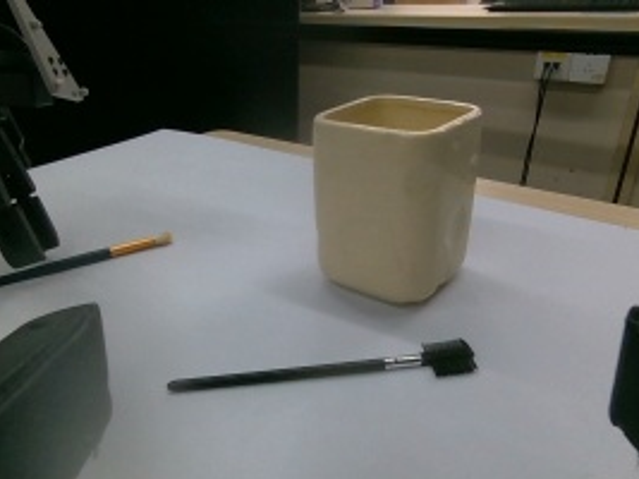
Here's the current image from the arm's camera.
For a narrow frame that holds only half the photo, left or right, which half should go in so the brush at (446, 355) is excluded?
left
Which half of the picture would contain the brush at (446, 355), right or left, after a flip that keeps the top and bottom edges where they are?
left
